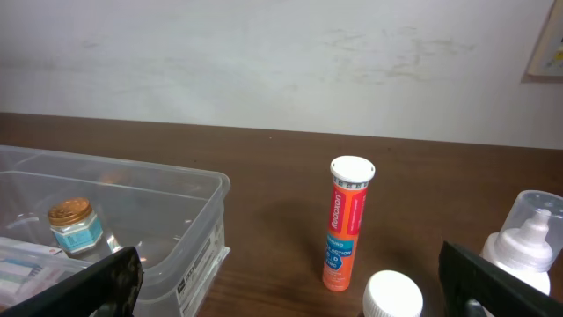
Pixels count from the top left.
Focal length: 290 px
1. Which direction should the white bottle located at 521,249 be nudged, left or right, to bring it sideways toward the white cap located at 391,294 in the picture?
left
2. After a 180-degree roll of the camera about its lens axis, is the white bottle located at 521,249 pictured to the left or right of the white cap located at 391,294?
left
